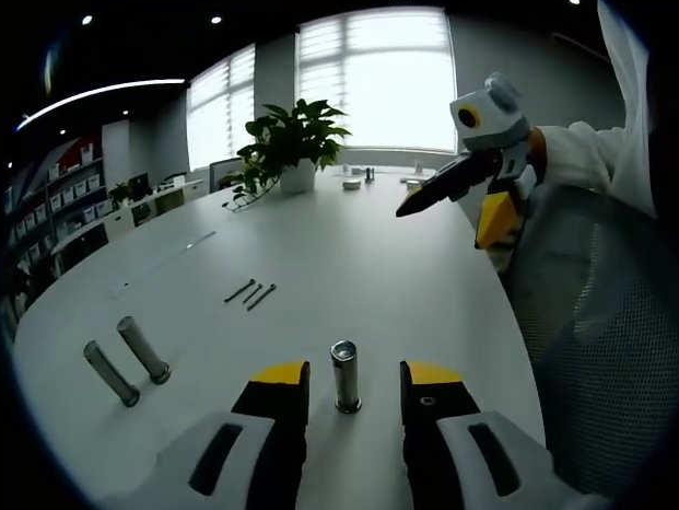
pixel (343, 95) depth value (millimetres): 2109
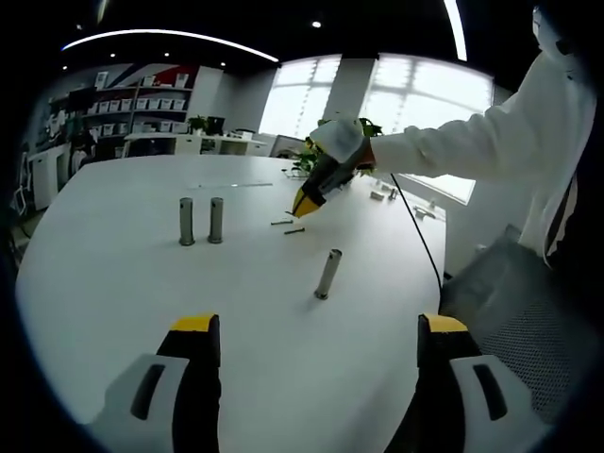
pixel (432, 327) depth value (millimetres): 84
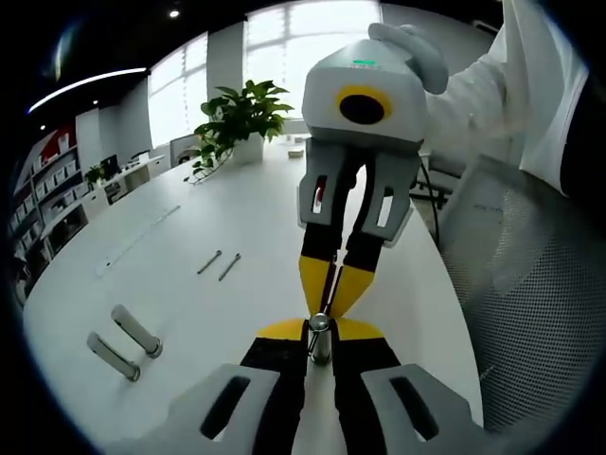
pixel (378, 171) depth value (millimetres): 125
